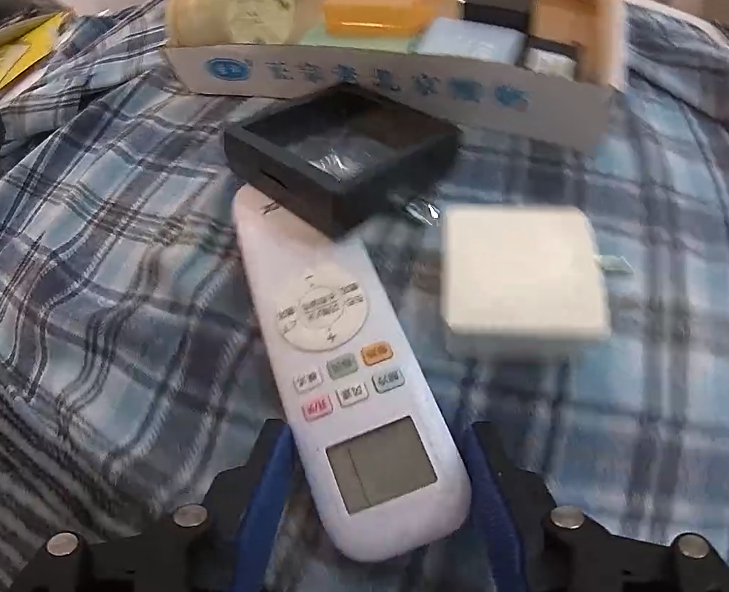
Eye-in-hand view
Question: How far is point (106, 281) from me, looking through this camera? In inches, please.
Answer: 7.1

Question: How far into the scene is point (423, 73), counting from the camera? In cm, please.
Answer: 17.2

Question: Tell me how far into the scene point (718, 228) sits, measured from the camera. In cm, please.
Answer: 14.5

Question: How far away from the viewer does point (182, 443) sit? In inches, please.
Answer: 5.4

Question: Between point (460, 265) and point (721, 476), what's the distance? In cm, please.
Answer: 11.2

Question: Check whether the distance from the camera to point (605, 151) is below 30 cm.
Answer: yes

